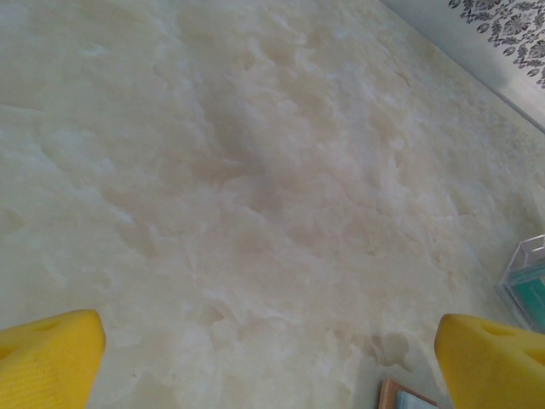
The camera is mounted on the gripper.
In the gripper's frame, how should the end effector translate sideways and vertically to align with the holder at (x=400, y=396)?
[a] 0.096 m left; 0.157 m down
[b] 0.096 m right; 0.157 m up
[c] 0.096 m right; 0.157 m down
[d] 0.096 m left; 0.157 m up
[c]
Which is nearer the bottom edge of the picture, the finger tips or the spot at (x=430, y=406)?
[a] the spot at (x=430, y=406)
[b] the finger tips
[a]
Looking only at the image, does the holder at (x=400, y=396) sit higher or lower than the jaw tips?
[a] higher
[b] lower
[b]
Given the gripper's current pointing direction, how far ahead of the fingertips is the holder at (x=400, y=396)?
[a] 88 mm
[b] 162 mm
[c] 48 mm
[a]
